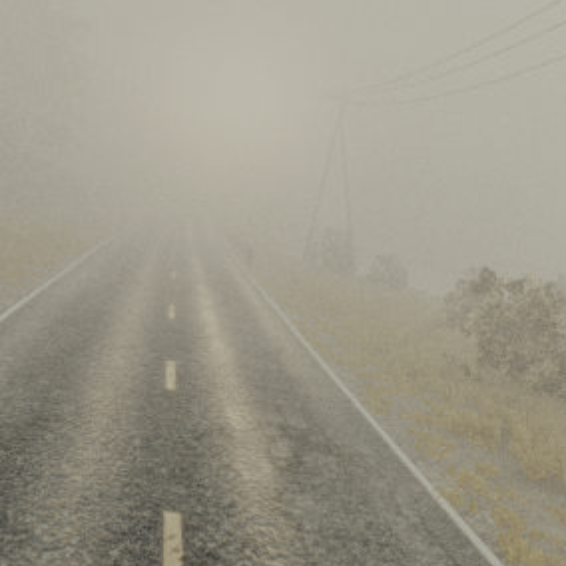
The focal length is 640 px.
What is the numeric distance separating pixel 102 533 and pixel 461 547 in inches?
158

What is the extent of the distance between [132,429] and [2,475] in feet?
6.77

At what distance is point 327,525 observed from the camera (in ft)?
24.3

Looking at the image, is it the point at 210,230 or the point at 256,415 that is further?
the point at 210,230

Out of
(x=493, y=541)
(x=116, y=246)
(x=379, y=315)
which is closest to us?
(x=493, y=541)

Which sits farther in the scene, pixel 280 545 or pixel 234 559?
pixel 280 545

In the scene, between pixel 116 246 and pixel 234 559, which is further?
pixel 116 246

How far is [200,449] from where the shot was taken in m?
8.70

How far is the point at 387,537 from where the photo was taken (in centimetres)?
746

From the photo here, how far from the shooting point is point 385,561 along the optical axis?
6921 millimetres

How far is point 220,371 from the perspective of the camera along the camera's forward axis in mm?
12599

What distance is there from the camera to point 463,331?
702 inches

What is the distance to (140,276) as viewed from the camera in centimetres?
2300

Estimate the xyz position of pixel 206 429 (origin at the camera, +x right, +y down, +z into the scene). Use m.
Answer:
(-1.10, 2.04, 9.44)

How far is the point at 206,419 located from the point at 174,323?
6.47 meters

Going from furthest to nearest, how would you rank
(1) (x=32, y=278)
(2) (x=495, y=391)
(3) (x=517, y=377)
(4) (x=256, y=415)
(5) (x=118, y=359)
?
(1) (x=32, y=278) > (3) (x=517, y=377) > (2) (x=495, y=391) > (5) (x=118, y=359) > (4) (x=256, y=415)

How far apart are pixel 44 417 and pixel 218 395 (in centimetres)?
310

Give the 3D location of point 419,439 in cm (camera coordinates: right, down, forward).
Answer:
(233, 261, 1128)

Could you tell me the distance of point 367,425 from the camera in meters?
11.4
